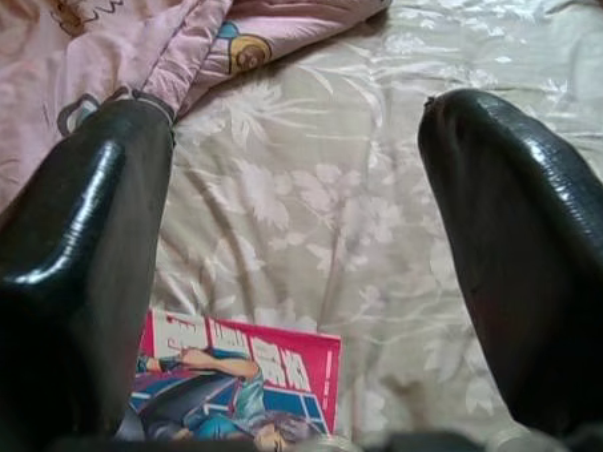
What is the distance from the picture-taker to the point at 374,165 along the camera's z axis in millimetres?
598

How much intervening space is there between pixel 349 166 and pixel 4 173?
0.343m

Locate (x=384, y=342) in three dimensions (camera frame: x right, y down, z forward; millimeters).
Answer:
(69, 98, 451)

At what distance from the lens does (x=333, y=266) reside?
497 millimetres

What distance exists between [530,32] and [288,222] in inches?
22.41

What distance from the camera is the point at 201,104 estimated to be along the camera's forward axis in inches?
25.00

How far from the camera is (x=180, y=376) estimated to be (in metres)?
0.406

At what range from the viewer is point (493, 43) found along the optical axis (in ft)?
2.627

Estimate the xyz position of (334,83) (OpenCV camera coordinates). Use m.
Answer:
(0.043, -0.189, 0.698)

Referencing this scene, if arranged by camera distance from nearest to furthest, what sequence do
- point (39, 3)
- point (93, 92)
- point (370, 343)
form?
point (370, 343)
point (93, 92)
point (39, 3)

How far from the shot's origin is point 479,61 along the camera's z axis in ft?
2.512

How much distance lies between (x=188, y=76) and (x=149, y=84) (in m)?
0.049

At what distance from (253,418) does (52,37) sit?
1.810ft

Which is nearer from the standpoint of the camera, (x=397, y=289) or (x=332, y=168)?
(x=397, y=289)

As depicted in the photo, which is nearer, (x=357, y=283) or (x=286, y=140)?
(x=357, y=283)

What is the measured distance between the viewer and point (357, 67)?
2.394 feet

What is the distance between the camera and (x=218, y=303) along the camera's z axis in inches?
18.09

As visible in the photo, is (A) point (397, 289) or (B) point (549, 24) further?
(B) point (549, 24)

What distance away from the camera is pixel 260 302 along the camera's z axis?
1.523ft

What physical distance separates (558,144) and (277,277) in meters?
0.421

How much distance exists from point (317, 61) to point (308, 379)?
46.6cm

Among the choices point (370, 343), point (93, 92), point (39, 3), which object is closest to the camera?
point (370, 343)

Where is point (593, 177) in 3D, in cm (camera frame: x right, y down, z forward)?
(3.6, -0.6, 6.6)
